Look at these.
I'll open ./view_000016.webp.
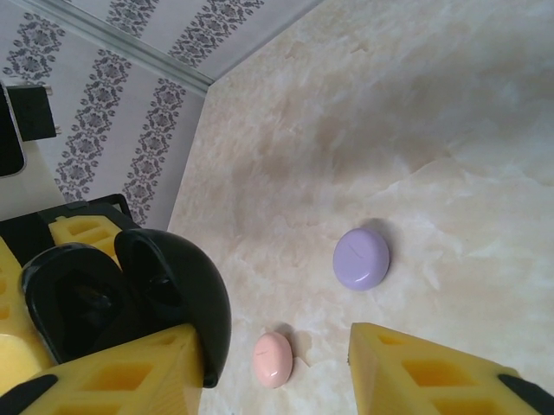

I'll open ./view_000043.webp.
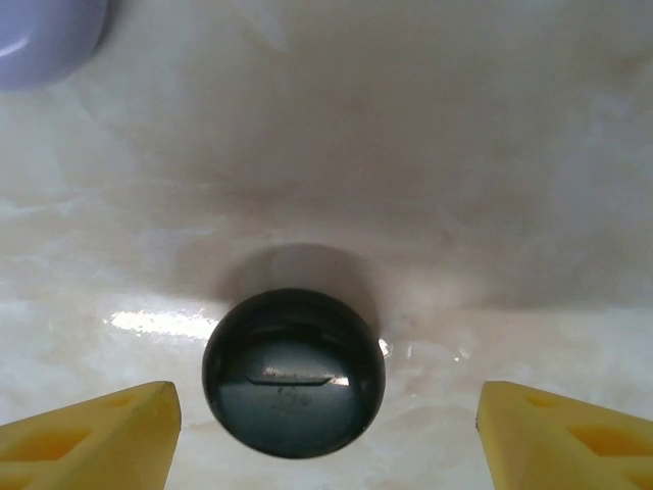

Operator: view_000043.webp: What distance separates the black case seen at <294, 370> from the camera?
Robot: It's 10.0 centimeters away.
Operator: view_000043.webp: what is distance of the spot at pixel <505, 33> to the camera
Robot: Roughly 9.1 centimeters.
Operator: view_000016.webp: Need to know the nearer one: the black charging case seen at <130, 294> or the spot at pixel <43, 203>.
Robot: It looks like the black charging case seen at <130, 294> is nearer.
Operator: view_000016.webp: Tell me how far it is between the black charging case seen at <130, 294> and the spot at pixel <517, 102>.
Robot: roughly 24.6 centimeters
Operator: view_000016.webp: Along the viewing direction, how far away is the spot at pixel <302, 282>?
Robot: I'd estimate 33.4 centimeters.
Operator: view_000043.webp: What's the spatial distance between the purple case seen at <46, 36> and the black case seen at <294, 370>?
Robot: Approximately 8.9 centimeters.
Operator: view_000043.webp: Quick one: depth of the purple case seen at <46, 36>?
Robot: Looks like 7.9 centimeters.
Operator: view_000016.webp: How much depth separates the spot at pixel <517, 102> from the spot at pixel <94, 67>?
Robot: My estimate is 52.0 centimeters.
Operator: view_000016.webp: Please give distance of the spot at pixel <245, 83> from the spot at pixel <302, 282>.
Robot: Around 41.9 centimeters.
